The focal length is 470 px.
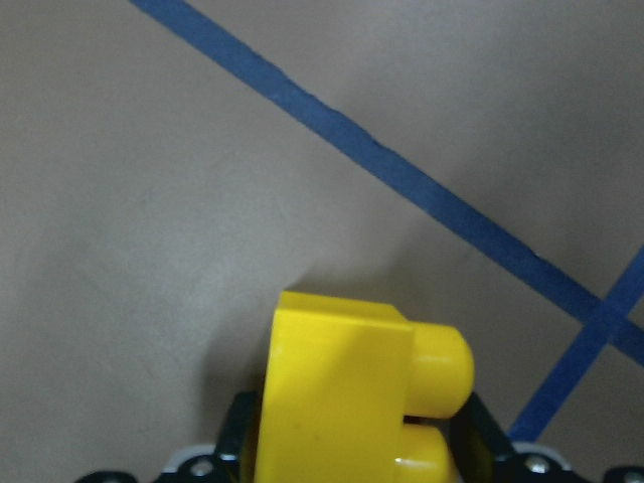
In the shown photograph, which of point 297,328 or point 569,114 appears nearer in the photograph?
point 297,328

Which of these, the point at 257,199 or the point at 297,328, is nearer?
the point at 297,328

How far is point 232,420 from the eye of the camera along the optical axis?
0.434 feet

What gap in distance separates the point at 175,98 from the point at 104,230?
0.158ft

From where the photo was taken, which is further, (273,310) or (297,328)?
(273,310)

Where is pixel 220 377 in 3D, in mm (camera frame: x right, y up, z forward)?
(-34, -44, 153)

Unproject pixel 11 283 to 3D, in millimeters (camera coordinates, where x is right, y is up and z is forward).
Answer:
(-100, -13, 149)

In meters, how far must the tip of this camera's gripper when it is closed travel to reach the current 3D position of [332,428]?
0.038

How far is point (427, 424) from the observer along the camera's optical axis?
150 millimetres

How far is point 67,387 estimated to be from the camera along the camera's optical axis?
15.2cm

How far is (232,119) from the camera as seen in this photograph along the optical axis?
14.9 centimetres

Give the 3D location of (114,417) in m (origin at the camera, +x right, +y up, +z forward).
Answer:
(-0.069, -0.057, 0.153)

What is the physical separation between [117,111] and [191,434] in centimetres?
10.7

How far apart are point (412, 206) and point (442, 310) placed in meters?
0.036

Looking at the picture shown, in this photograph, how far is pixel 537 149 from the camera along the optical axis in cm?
15.2

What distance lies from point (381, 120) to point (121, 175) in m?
0.085

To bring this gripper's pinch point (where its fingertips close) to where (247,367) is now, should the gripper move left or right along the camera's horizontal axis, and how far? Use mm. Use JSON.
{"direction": "left", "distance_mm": 38}

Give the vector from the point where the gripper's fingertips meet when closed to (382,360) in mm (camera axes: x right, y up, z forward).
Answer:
(3, 26, -36)

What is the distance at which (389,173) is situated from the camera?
15.1cm

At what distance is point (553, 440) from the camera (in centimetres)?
15.8

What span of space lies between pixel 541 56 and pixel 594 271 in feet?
0.237

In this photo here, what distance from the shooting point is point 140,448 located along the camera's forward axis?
154 mm

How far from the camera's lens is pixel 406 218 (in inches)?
5.97

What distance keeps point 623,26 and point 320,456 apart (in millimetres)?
163
